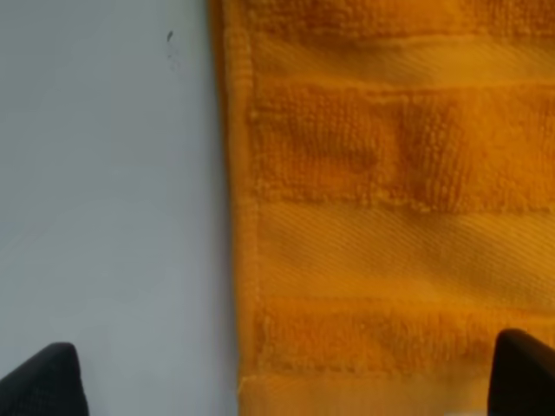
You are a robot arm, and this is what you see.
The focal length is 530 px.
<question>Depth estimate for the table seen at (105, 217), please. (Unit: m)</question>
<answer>~0.138 meters</answer>
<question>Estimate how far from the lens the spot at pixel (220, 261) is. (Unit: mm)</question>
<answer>~143 millimeters</answer>
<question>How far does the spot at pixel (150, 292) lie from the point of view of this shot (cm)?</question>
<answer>~14.6 centimeters</answer>
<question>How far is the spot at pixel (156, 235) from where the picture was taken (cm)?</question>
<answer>~13.9 centimeters</answer>
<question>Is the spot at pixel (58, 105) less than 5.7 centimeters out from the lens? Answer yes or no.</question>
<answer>no</answer>
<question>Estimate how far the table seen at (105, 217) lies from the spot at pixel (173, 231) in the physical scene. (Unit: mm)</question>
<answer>~18 millimeters</answer>
